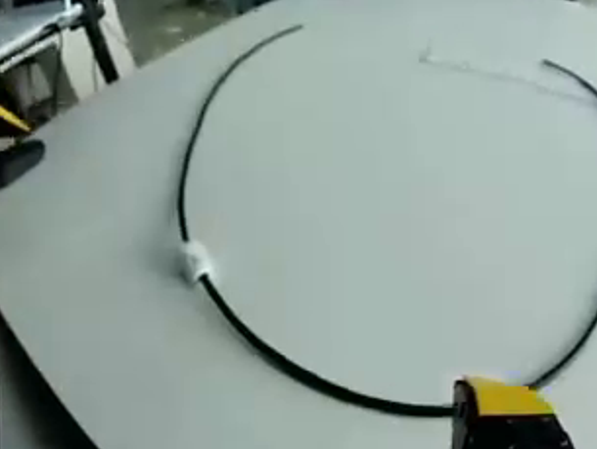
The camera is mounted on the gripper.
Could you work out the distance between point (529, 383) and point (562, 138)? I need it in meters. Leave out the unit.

0.271

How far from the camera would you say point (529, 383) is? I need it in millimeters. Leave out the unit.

204

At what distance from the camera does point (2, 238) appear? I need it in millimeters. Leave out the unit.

352

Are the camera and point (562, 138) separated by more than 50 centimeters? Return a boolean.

false

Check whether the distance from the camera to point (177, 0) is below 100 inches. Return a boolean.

false

